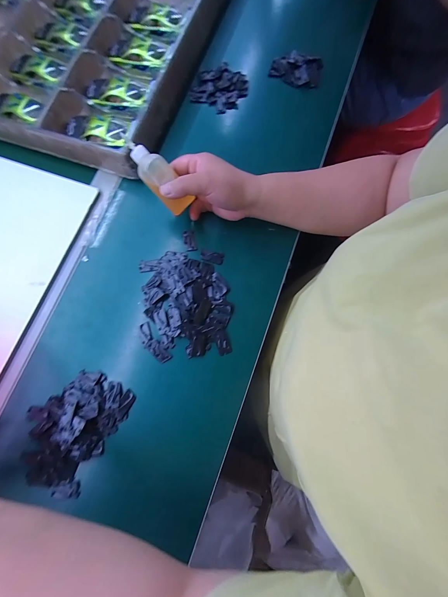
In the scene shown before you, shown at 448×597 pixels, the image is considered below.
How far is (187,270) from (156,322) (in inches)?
3.34

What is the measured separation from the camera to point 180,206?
33.2cm

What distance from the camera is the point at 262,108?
17.85 inches

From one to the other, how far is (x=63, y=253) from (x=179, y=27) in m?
0.431

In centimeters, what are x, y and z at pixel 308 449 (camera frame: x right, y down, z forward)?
(6.3, 11.3, 18.2)

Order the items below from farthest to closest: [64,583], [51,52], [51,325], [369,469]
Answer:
[51,52], [51,325], [64,583], [369,469]

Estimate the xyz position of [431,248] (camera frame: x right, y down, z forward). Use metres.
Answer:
(0.164, -0.039, 0.194)

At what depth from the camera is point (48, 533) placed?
211 mm

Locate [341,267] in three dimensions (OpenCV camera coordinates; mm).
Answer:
(123, -32, 260)

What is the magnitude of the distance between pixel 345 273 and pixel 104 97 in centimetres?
46.0

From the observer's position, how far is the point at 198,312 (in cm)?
34.3

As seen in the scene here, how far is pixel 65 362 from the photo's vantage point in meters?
0.350

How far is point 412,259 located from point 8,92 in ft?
2.097

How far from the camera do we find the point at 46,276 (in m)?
0.376

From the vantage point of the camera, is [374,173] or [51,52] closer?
[374,173]

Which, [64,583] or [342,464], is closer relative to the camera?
[342,464]

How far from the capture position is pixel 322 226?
353mm

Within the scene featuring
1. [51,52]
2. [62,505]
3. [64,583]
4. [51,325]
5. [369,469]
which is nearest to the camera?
[369,469]

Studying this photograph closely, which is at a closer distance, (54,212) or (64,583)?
(64,583)

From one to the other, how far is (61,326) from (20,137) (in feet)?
1.016

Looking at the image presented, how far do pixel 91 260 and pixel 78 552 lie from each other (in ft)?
1.083

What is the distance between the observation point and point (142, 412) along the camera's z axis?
333mm

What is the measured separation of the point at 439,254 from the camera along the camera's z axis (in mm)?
189
